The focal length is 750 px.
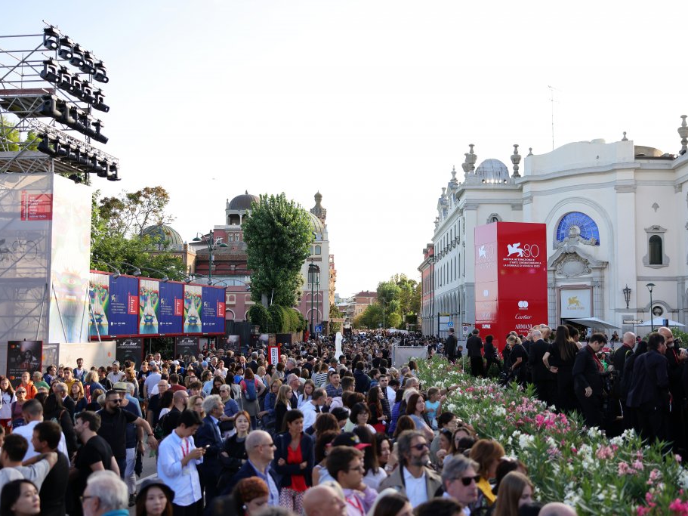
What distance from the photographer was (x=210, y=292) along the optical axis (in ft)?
139

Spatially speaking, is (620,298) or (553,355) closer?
(553,355)

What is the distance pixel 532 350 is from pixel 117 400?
7479 millimetres

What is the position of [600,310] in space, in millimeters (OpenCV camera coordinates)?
(18547, 3776, 54272)

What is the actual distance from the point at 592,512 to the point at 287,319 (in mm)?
49990

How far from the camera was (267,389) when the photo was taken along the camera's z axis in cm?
1525

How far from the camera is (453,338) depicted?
26.9 meters

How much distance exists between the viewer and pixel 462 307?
2679 inches

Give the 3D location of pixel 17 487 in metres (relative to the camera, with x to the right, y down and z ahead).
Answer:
(-2.19, 1.54, 5.11)

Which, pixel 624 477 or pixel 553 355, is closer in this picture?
pixel 624 477

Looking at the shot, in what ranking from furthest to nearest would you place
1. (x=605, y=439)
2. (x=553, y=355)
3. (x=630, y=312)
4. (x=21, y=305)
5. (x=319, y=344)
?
(x=630, y=312)
(x=319, y=344)
(x=21, y=305)
(x=553, y=355)
(x=605, y=439)

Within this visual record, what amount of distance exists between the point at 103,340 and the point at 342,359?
36.6 ft

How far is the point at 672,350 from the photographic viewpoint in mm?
11877

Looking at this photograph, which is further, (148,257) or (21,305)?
(148,257)

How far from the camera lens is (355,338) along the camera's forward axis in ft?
238

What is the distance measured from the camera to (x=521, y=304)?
18932 mm

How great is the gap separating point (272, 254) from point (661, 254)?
28.8 m

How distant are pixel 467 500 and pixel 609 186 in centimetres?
5387

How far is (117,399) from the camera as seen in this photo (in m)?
9.35

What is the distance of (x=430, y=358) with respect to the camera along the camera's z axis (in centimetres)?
2777

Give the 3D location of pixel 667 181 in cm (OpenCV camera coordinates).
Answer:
(2358, -556, 5455)

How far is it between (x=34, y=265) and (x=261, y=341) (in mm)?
16732

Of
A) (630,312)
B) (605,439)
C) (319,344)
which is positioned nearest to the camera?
(605,439)
